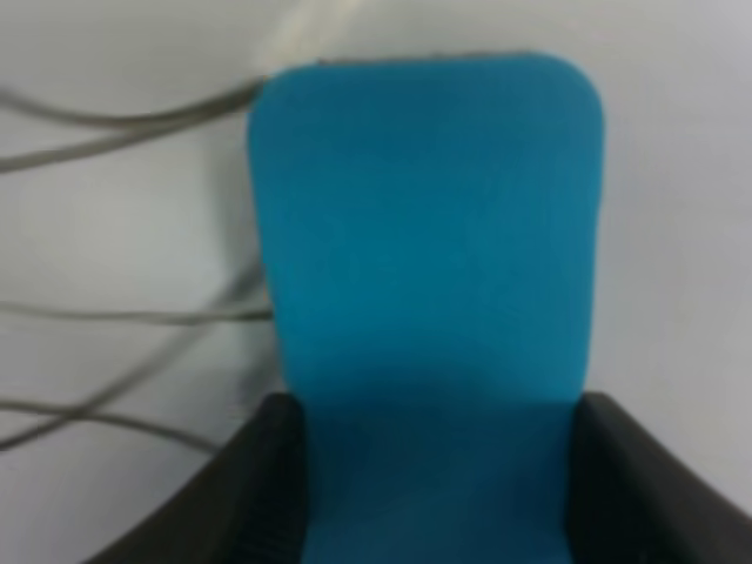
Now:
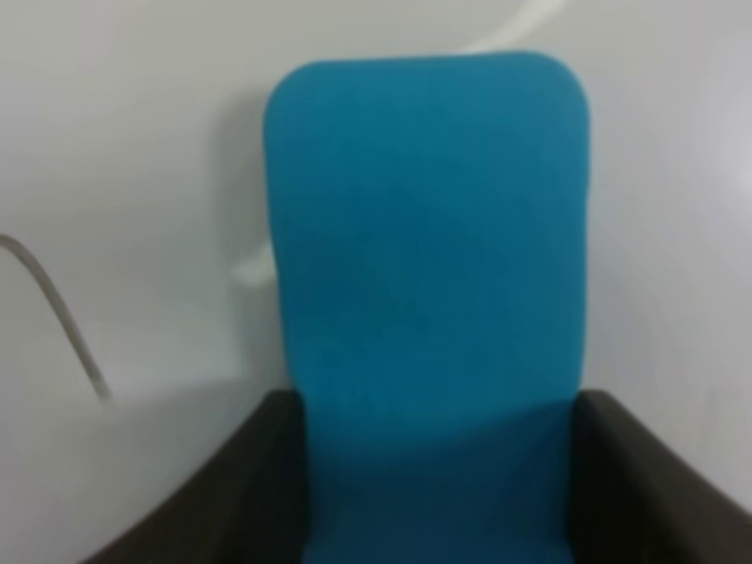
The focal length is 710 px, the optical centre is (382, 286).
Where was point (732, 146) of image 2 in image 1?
out of view
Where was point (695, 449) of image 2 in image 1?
out of view
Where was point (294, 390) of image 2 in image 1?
on the gripper
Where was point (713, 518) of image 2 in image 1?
on the gripper
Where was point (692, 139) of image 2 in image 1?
out of view
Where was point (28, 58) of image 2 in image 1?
out of view
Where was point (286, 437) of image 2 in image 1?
on the gripper
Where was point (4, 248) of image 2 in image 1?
out of view
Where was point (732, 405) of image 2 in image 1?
out of view
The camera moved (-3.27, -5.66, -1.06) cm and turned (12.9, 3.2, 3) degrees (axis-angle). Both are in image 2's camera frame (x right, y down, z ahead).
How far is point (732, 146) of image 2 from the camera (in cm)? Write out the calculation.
In image 1: out of view, so can't triangulate
Depth: about 13.8 cm
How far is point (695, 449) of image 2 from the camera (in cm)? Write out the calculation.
In image 1: out of view, so can't triangulate
Depth: about 14.0 cm
